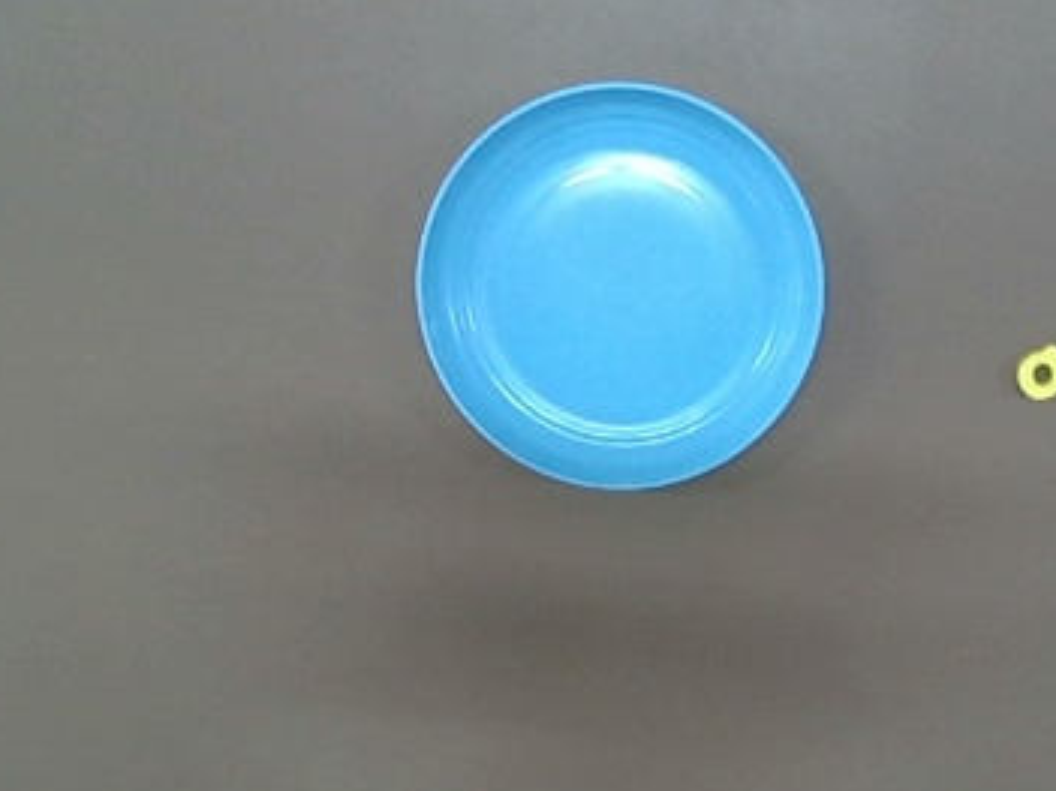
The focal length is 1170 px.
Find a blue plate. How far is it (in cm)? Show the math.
Location: (621, 275)
Edges: (476, 142), (764, 429)
Apparent span = sqrt((764 - 476)**2 + (429 - 142)**2) = 407 px
Physical span ~ 19.7 cm
Distance = focal length * physical span / apparent span = 1170 * 19.7 / 407 = 56.6 cm
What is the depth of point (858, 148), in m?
0.574
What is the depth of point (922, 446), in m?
0.603
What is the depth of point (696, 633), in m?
0.627
